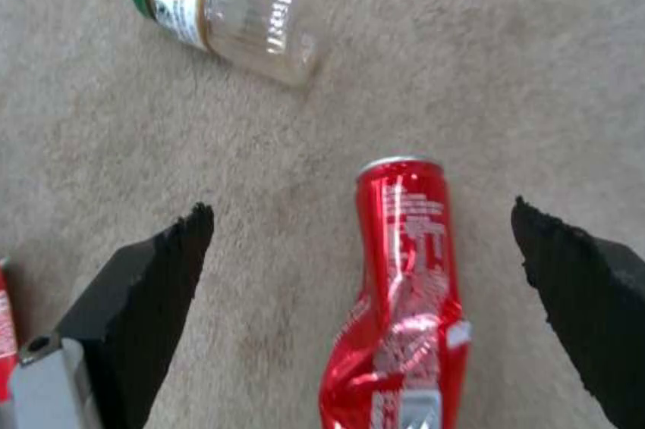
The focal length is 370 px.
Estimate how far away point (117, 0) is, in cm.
35.2
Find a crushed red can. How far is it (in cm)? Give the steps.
Location: (402, 302)
Endpoints: (356, 305), (470, 324)
Apparent span = sqrt((470 - 356)**2 + (324 - 305)**2) = 116 px
Physical span ~ 6.3 cm
Distance = focal length * physical span / apparent span = 370 * 6.3 / 116 = 20.1 cm
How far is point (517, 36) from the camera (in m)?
0.246
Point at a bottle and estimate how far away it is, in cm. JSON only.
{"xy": [220, 14], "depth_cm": 27.3}
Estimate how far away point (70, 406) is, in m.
0.062
